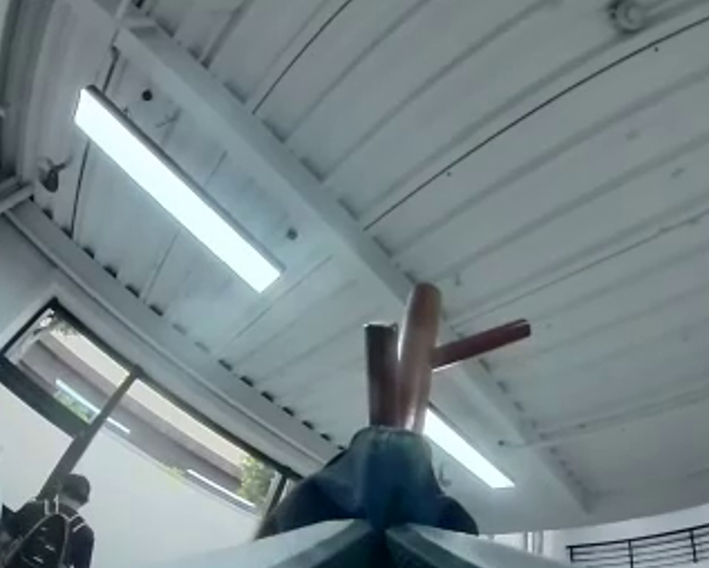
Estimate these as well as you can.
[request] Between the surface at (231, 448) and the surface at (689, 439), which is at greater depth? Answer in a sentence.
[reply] I think the surface at (231, 448).
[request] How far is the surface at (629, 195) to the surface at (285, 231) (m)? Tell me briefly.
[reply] approx 1.57 m
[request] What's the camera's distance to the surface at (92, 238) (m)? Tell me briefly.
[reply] About 2.23 m.
